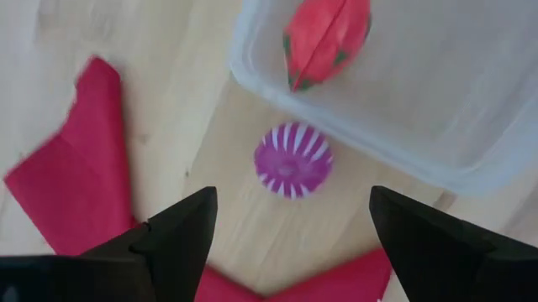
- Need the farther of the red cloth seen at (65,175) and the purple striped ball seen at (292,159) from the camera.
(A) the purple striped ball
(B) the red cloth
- (B) the red cloth
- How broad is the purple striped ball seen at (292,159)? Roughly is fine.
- 2 inches
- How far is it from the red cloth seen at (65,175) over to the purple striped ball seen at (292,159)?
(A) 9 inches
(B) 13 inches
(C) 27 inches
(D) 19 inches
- (A) 9 inches
